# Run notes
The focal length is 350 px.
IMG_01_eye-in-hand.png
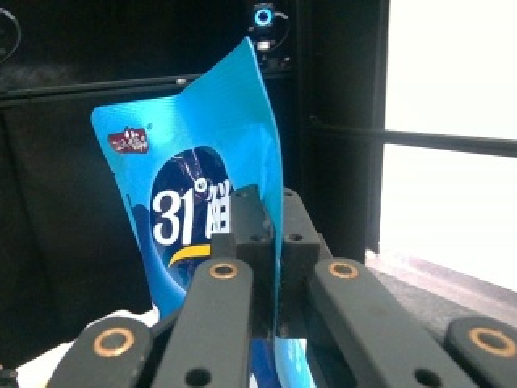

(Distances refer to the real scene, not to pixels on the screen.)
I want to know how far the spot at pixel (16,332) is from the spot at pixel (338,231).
~1238 millimetres.

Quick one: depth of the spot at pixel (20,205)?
~983 millimetres.

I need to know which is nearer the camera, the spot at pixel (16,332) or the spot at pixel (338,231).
The spot at pixel (16,332).

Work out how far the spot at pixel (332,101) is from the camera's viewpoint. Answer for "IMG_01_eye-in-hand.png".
~1359 millimetres.

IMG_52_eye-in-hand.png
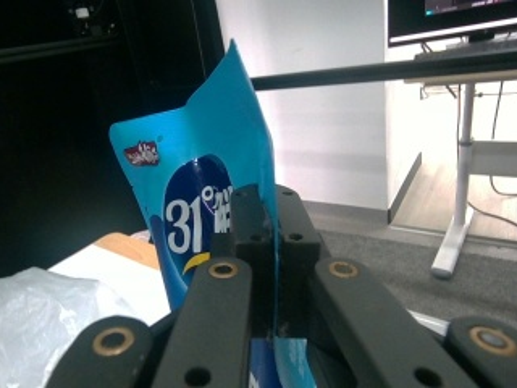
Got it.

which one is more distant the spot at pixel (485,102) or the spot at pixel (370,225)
The spot at pixel (370,225).

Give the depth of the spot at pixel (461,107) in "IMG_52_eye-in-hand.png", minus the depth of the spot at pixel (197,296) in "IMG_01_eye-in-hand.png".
1312 millimetres.

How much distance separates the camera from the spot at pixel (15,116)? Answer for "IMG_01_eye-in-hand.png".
~922 millimetres.

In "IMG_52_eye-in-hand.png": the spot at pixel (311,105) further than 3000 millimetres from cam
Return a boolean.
False

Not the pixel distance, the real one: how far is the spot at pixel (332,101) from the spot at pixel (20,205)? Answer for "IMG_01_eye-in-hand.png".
~1121 millimetres.

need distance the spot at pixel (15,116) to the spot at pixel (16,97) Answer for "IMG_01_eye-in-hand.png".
~60 millimetres.

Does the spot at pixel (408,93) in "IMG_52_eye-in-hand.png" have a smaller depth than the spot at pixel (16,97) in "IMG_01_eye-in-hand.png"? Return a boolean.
False

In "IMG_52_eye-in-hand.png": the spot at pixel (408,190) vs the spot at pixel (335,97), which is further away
The spot at pixel (408,190).

